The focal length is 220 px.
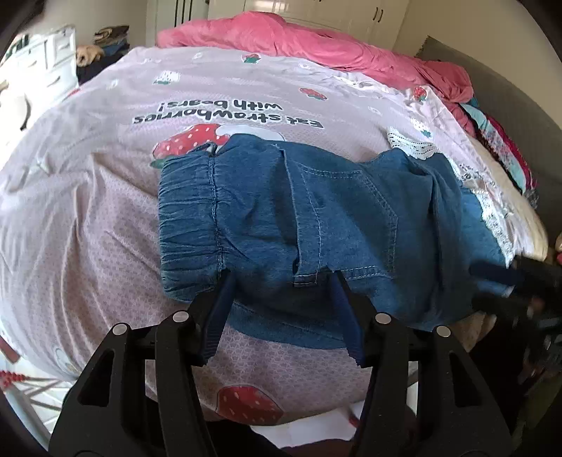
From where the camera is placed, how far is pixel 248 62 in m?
0.444

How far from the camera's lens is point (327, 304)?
11.3cm

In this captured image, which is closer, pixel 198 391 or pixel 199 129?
pixel 198 391

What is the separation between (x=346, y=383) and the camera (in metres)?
0.120

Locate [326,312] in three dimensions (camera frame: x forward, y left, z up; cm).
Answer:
(11.3, -2.6, -5.0)

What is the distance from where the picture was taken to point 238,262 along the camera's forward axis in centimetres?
11.1

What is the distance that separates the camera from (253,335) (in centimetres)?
11.6

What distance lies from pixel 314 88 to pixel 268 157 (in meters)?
0.380

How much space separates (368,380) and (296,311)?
0.302 feet

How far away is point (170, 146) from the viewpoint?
0.205 metres

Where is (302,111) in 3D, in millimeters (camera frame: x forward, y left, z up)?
(309, -34, 177)

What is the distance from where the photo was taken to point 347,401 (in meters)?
0.115

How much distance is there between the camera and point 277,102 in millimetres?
309

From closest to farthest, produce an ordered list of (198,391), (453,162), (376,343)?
(376,343) → (198,391) → (453,162)

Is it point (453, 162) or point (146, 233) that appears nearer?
point (146, 233)

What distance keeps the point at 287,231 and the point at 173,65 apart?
0.558 m

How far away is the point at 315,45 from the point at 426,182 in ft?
2.451
